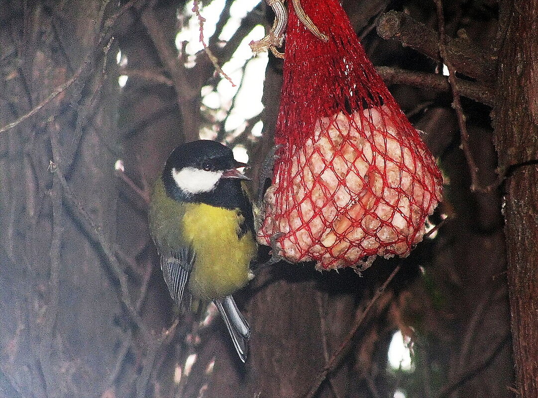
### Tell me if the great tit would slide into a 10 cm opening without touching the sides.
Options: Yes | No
Yes

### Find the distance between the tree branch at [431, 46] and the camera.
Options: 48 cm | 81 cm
48 cm

